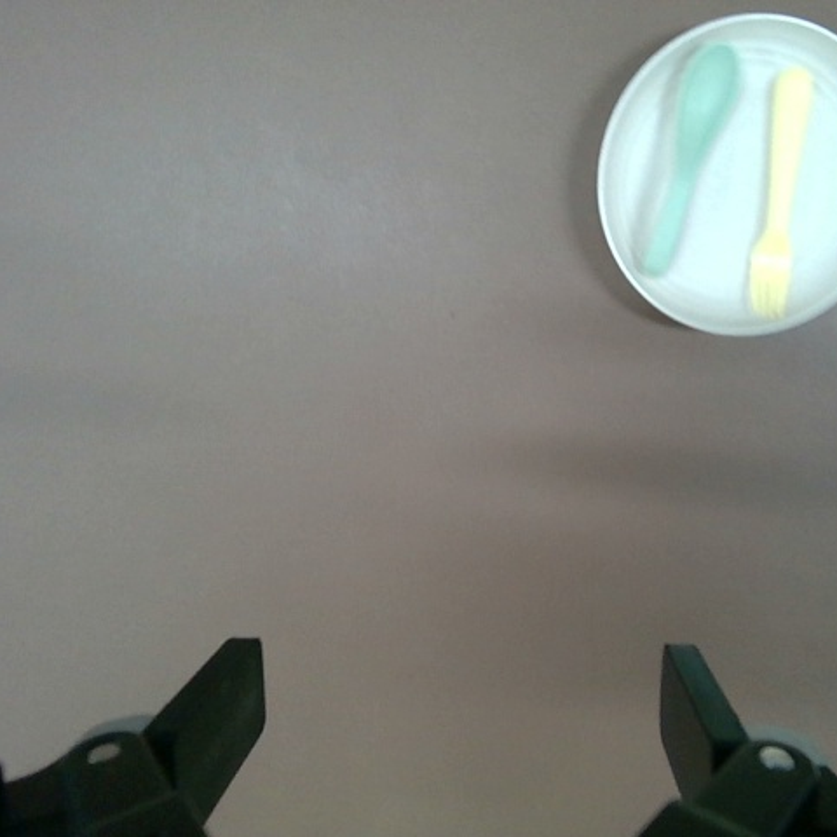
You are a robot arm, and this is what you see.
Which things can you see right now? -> I can see a white plate, a mint green spoon, a yellow fork and my two black gripper fingers.
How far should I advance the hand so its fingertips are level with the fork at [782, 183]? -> 31.2 cm
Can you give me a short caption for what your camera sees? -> A pale plate holding two pastel utensils sits on a plain surface beyond a dark gripper.
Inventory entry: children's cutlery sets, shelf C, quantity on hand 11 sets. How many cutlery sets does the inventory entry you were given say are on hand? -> The entry says there are 11 sets on hand.
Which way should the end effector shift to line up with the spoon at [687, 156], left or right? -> Right
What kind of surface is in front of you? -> A plain, smooth greyish-brown surface
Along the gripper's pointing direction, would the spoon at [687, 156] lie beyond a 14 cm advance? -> Yes
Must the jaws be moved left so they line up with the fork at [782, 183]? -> No
